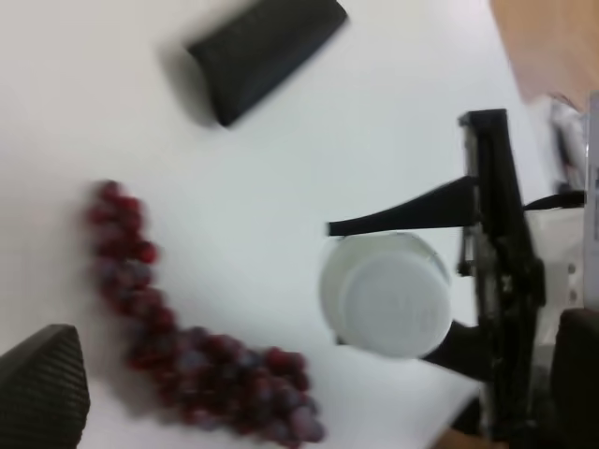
farther from lens, pixel (548, 55) or pixel (315, 356) = Pixel (548, 55)
farther from lens, pixel (358, 111) or pixel (82, 120) = Pixel (358, 111)
farther from lens, pixel (445, 99) or pixel (387, 269) = Pixel (445, 99)
distance from camera to pixel (379, 87) = 62.1 centimetres
distance from pixel (445, 99) to pixel (379, 87) = 12.3 centimetres
measured distance pixel (358, 111) to pixel (548, 55) = 48.1 centimetres
